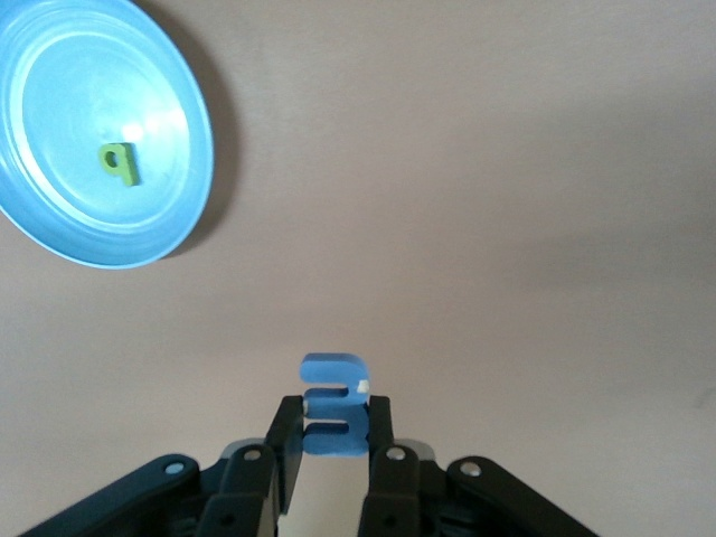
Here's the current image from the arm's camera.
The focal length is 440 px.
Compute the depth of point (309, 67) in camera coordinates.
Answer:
11.5 inches
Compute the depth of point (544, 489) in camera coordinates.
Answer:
15.3 inches
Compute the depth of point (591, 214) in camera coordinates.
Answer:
11.8 inches
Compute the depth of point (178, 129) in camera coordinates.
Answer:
12.4 inches
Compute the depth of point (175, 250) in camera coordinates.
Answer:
14.1 inches
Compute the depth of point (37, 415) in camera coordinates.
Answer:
17.8 inches
